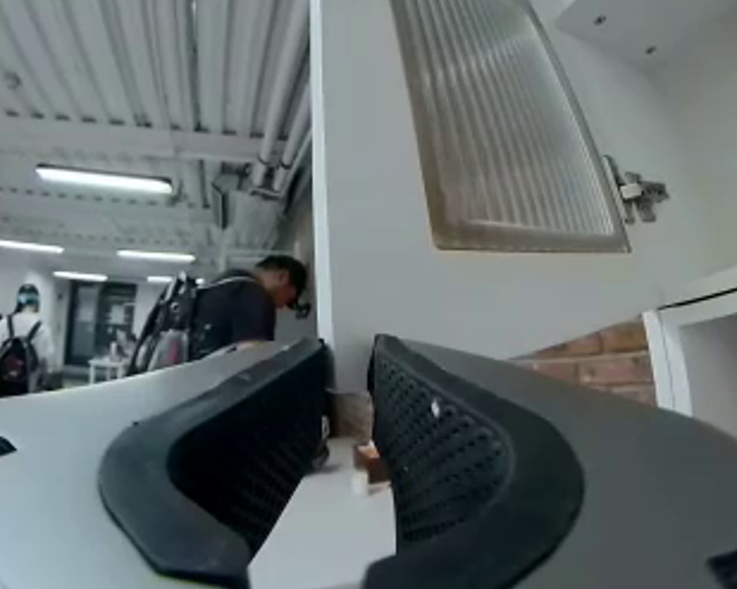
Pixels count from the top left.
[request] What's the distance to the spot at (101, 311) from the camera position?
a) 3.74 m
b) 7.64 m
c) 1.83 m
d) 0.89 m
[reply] a) 3.74 m
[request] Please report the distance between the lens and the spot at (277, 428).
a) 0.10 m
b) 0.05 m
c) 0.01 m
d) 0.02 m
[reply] a) 0.10 m
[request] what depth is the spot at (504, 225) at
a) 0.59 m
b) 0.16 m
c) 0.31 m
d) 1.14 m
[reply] b) 0.16 m
